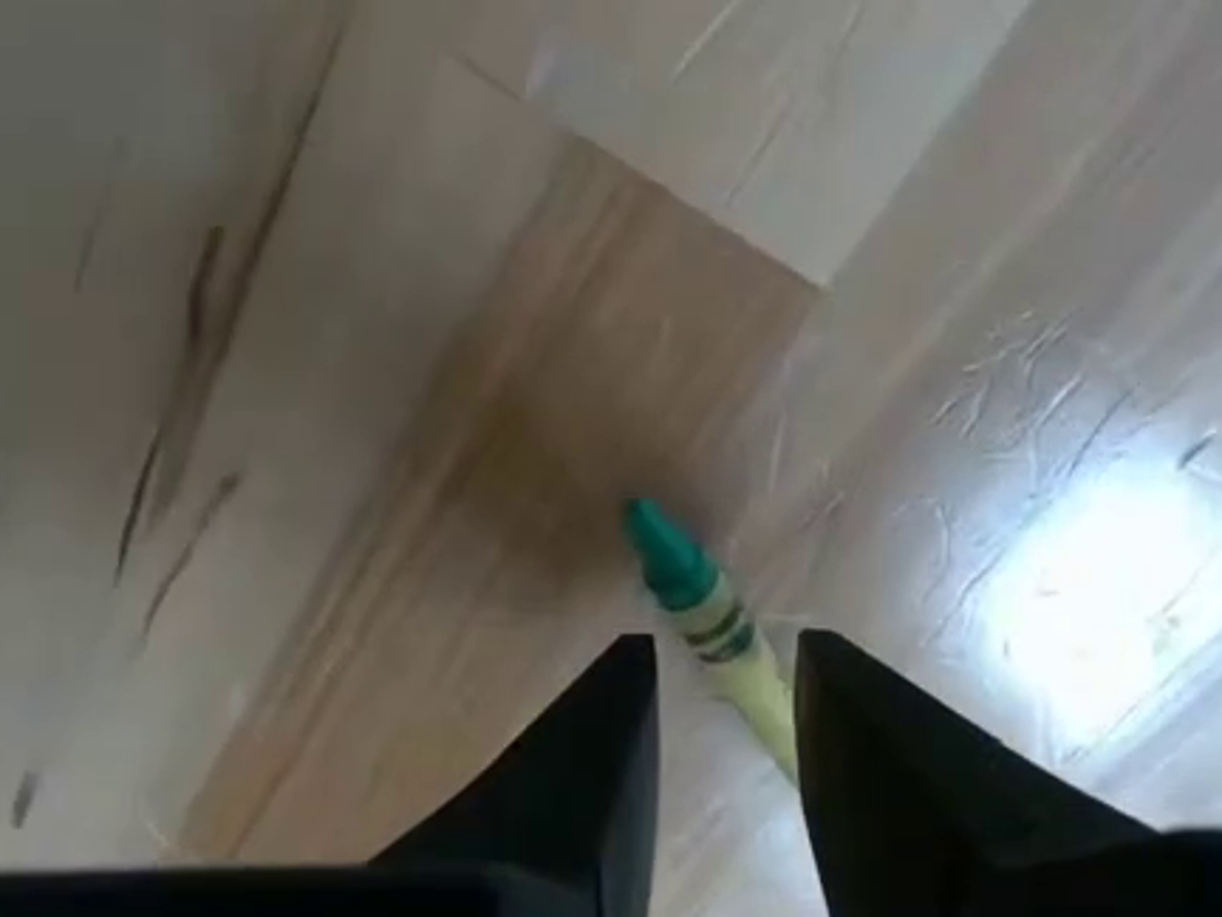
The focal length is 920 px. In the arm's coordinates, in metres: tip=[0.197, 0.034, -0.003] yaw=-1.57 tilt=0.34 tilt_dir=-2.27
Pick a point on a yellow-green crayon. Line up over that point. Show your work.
Yellow-green crayon: pixel (697, 612)
Where the gripper would land: (709, 637)
Error right in the picture ≈ -0.002 m
Error up in the picture ≈ 0.004 m
Picture right, in the arm's axes = (cos(yaw), sin(yaw)) = (cos(-1.57), sin(-1.57)) = (0.001, -1.000)
Picture up, in the arm's axes = (-sin(yaw), cos(yaw)) = (1.000, 0.001)
Move = error right × picture right + error up × picture up = -0.002 × (0.001, -1.000) + 0.004 × (1.000, 0.001) = (0.004, 0.002) m
New position = tip + move = (0.197, 0.034) + (0.004, 0.002) = (0.201, 0.036) m
Length of the move = √(0.004² + 0.002²) = 0.004 m
Lined up to begin with (within 0.02 m)? 0.004 < 0.02, so yes
